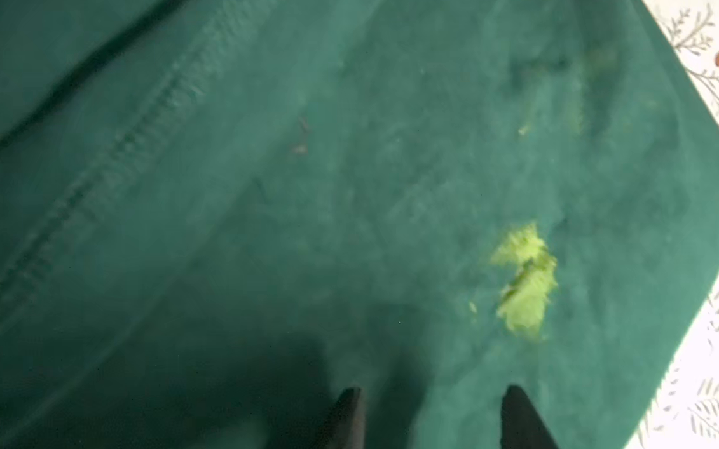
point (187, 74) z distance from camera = 8.5 cm
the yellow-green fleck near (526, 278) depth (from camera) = 11.7 cm
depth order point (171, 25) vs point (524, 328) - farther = Point (524, 328)
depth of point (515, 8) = 11.2 cm
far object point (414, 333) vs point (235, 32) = Point (414, 333)
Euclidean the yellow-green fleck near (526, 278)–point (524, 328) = 1.3 cm
